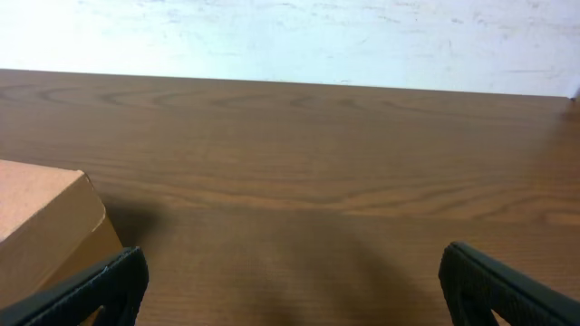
The container located at (41, 227) — left of the gripper or not? Reply YES or NO.
=> YES
Say the depth of the container located at (41, 227).
=> 16.6cm
